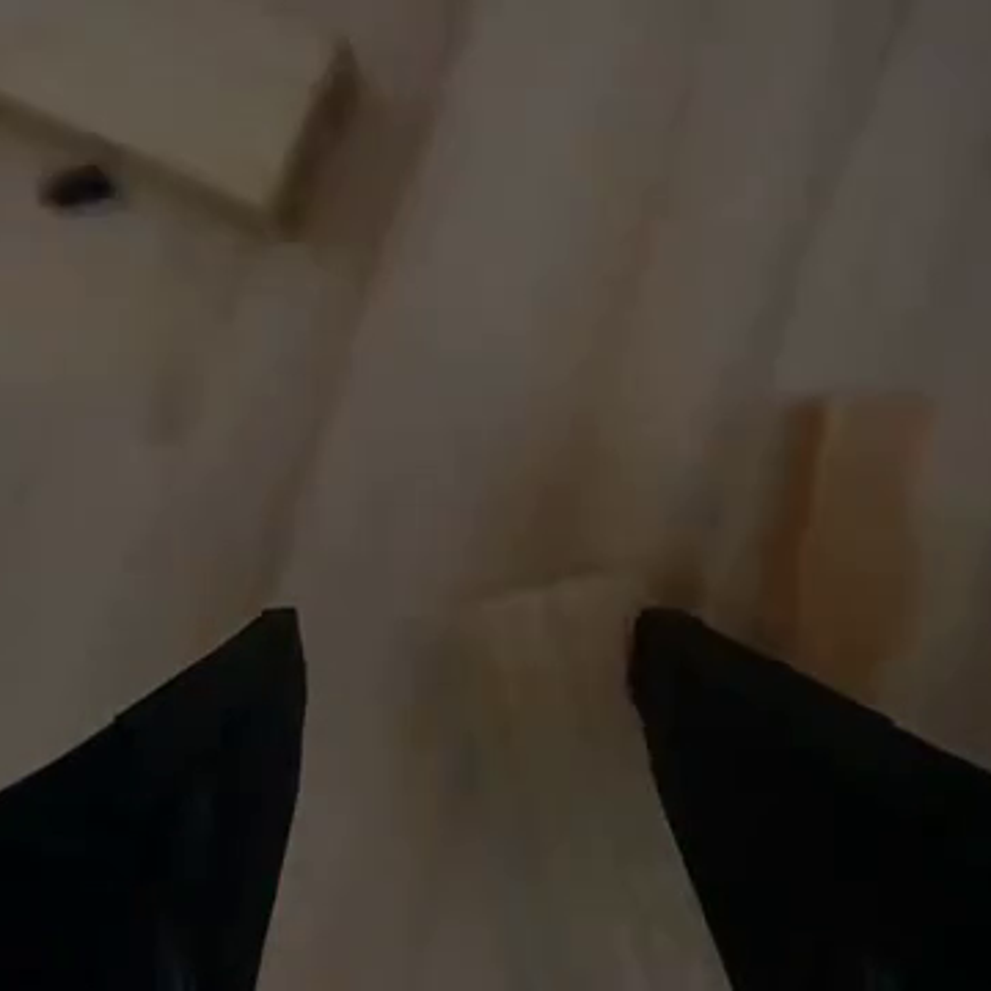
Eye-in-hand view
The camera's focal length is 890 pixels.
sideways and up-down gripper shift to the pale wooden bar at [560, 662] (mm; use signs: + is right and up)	12, -8
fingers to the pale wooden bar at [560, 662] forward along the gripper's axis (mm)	12
